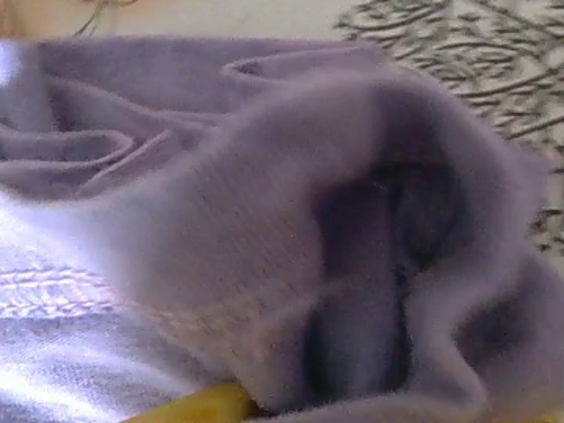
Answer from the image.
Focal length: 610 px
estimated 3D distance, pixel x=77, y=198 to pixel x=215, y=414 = 3.4 centimeters
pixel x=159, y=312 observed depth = 8.1 centimeters
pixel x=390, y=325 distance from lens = 7.7 centimeters
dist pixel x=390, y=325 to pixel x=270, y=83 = 3.5 centimeters
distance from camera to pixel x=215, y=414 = 8.0 centimeters
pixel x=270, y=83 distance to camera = 8.3 centimeters
